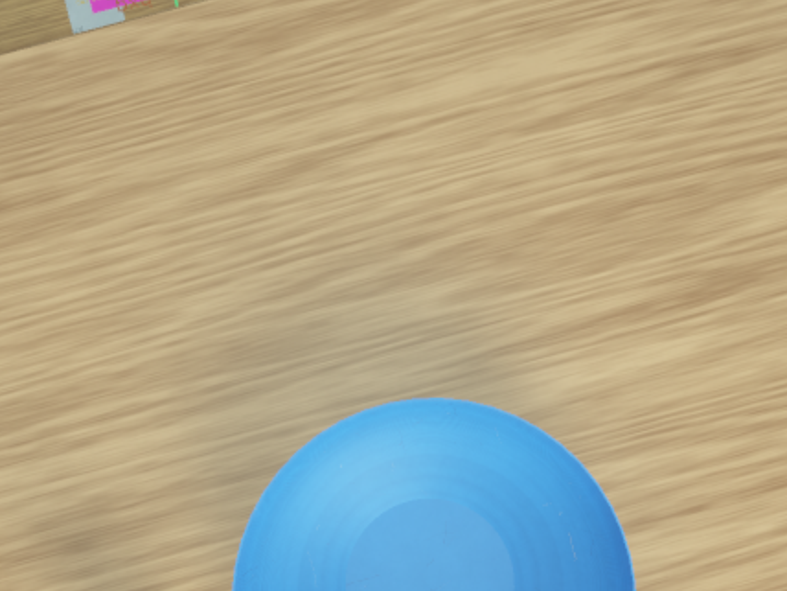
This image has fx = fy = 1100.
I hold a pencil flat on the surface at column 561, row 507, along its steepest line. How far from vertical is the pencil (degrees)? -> 53
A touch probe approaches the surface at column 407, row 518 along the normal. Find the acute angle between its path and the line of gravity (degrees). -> 0
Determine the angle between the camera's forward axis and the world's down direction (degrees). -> 5
